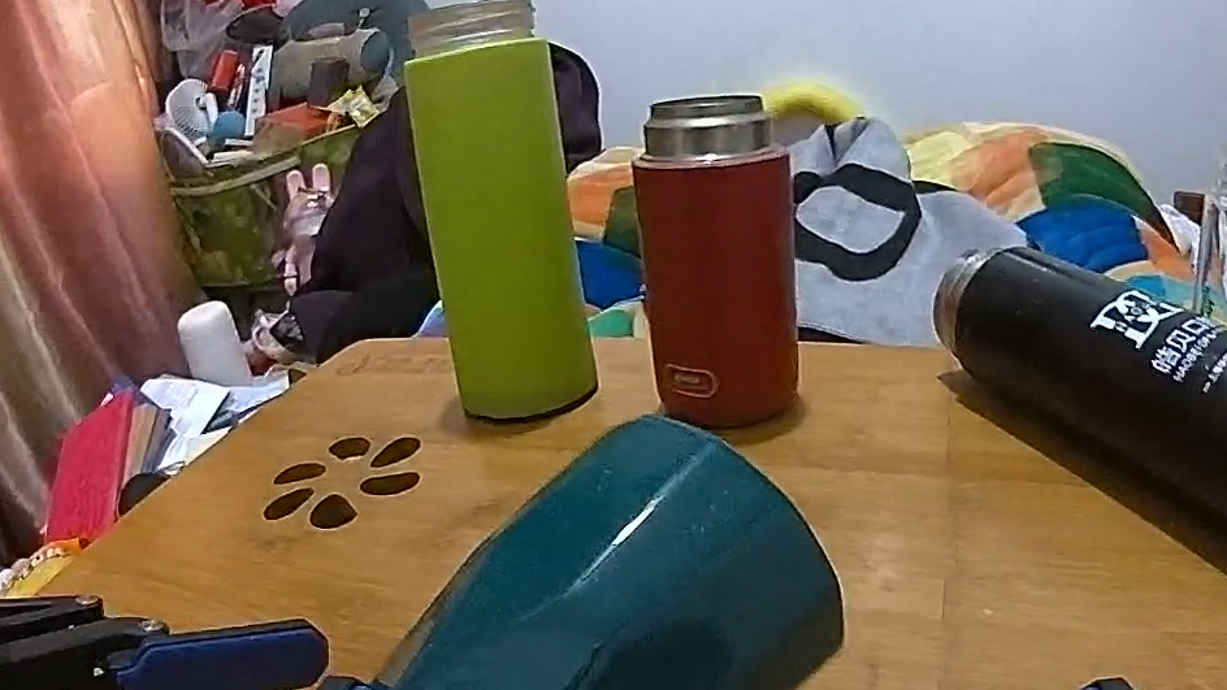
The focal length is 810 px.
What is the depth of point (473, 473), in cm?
31.2
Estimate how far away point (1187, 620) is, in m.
0.21
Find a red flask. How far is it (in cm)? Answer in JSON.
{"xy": [719, 265], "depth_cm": 29.0}
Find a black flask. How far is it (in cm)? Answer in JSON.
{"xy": [1180, 415], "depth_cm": 22.9}
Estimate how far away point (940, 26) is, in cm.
151.1
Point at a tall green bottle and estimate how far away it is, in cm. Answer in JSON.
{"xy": [501, 213], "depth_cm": 30.5}
